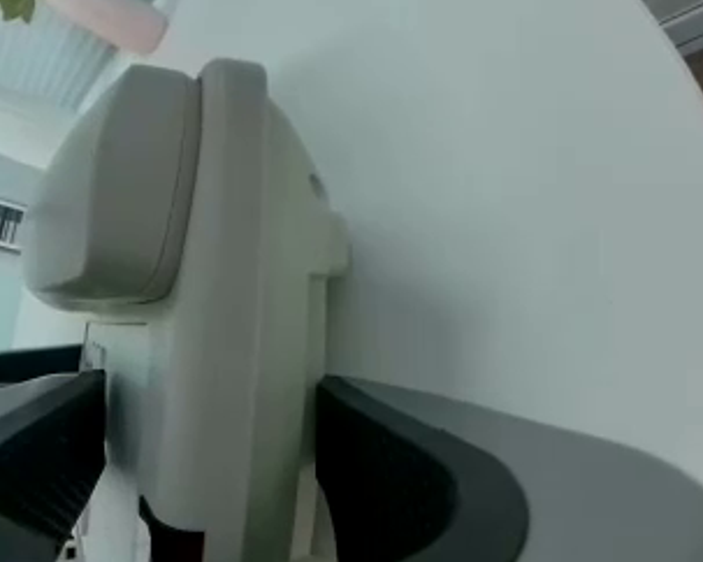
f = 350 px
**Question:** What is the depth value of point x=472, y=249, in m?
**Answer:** Around 0.110 metres.

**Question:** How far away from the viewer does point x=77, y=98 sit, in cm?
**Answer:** 45.4 centimetres from the camera.

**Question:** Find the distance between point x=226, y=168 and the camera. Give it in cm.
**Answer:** The depth is 5.9 centimetres.

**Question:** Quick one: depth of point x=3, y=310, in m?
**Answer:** Roughly 1.278 metres from the viewpoint.

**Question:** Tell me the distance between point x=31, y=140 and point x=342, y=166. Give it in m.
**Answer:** I'd say 0.408 metres.

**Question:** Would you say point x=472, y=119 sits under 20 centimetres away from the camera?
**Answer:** Yes

